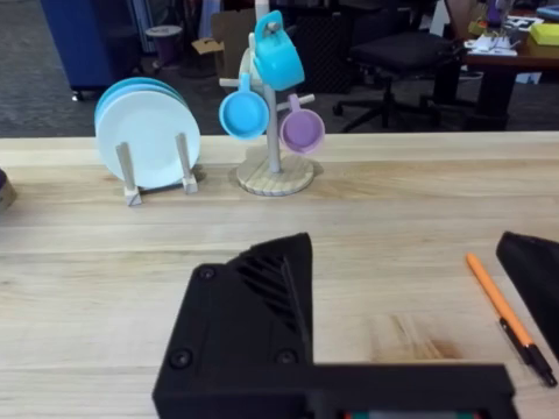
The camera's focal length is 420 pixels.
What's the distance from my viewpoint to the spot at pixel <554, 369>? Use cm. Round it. Roughly 31 cm.
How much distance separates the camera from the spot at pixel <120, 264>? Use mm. Roughly 438 mm.
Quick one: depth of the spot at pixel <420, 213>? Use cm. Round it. Roughly 48 cm.
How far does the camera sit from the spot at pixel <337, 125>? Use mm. Roughly 2746 mm.
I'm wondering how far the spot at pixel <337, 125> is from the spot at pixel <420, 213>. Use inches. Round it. Roughly 92 in.
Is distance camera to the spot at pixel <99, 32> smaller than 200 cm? No.
